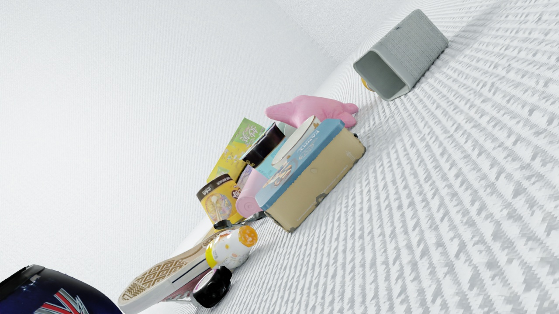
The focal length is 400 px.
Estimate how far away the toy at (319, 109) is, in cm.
82.6
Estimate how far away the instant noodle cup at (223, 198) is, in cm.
96.3
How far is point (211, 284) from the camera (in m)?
0.59
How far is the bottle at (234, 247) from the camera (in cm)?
66.5
